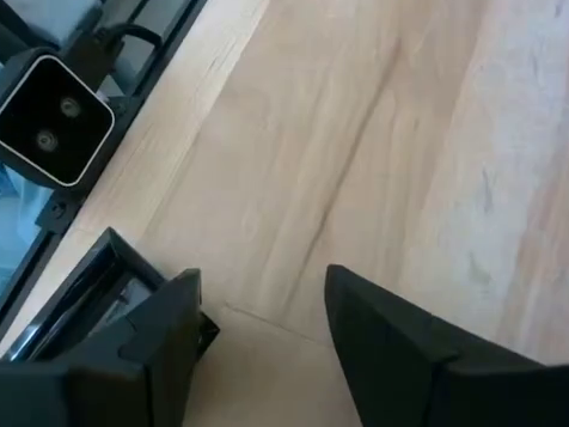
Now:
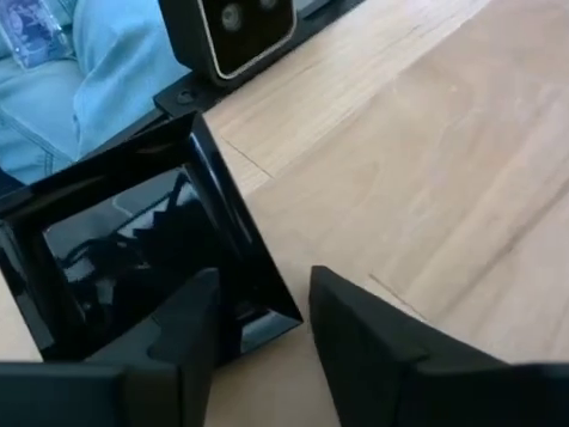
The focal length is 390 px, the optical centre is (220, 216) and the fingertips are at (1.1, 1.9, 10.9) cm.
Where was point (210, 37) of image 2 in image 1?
[36, 165]
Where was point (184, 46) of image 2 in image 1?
[30, 175]
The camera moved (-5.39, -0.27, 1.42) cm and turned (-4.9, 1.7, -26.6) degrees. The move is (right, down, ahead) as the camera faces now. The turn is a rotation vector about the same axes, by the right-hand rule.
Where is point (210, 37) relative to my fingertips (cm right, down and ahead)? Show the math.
Same point in image 1: (36, 165)
Lens distortion: small
Without the rotation = (36, 165) rotated by (4.9, -1.7, 26.6) degrees = (69, 48)
Parallax in x = 69 − 210 = -141 px
Pixels from centre = 69 − 220 = -151 px
Depth = (focal length × move right − pixels from centre × move ahead) / parallax = (390 × (-5.39) − (-151) × 1.42) / (-141) = (-2102.1 − (-214.42)) / (-141) = -1887.68 / (-141) = 13.4 cm
Right of the camera = (x − centre x) × depth / focal length = (210 − 220) × 13.4 / 390 = -0.3 cm
Down from the camera = (y − centre y) × depth / focal length = (37 − 216) × 13.4 / 390 = -6.2 cm
Offset = (right, down, depth) − fingertips = (-0.3, -6.2, 13.4) − (1.1, 1.9, 10.9) = (-1.4, -8.1, 2.5) cm
If I closed now, would that point be between the fingertips? no
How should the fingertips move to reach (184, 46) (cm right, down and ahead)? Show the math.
Same point in image 1: (30, 175)
Lens distortion: small
Without the rotation = (30, 175) rotated by (4.9, -1.7, 26.6) degrees = (59, 54)
Parallax in x = 59 − 184 = -125 px
Pixels from centre = 59 − 220 = -161 px
Depth = (focal length × move right − pixels from centre × move ahead) / parallax = (390 × (-5.39) − (-161) × 1.42) / (-125) = (-2102.1 − (-228.62)) / (-125) = -1873.48 / (-125) = 15.0 cm
Right of the camera = (x − centre x) × depth / focal length = (184 − 220) × 15.0 / 390 = -1.4 cm
Down from the camera = (y − centre y) × depth / focal length = (46 − 216) × 15.0 / 390 = -6.5 cm
Offset = (right, down, depth) − fingertips = (-1.4, -6.5, 15.0) − (1.1, 1.9, 10.9) = (-2.5, -8.4, 4.1) cm
If I closed now, would that point be between the fingertips? no
